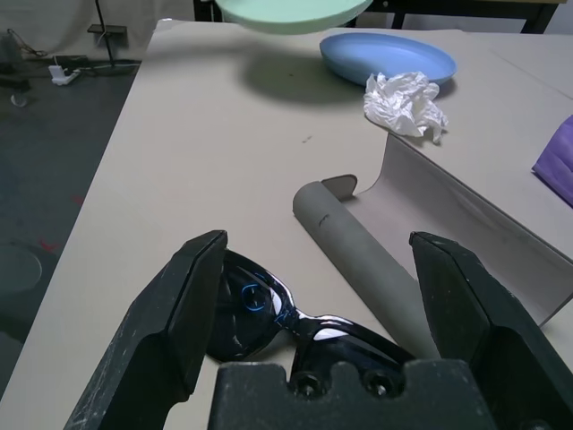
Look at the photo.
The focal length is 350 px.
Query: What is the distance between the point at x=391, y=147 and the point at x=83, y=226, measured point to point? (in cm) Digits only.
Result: 23.0
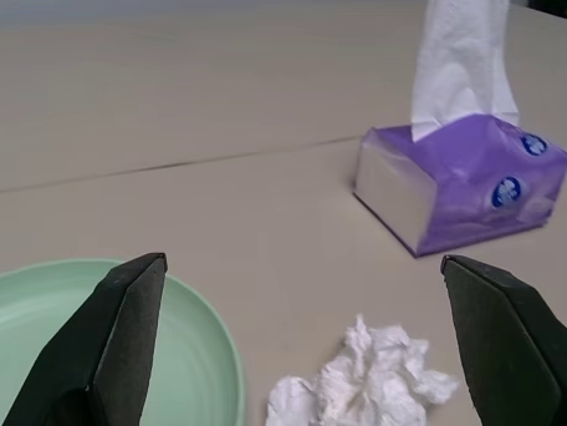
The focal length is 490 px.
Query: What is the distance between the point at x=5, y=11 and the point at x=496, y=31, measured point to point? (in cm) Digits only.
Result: 112.3
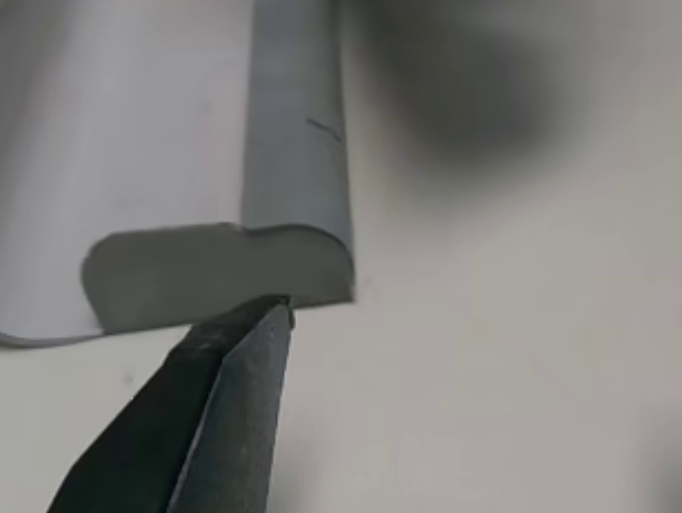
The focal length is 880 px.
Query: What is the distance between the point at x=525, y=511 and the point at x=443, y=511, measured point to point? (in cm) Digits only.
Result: 1.5
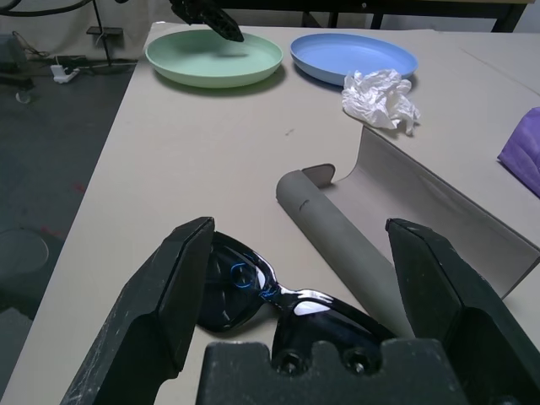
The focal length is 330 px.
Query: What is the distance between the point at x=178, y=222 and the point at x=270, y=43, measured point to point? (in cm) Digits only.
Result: 39.0
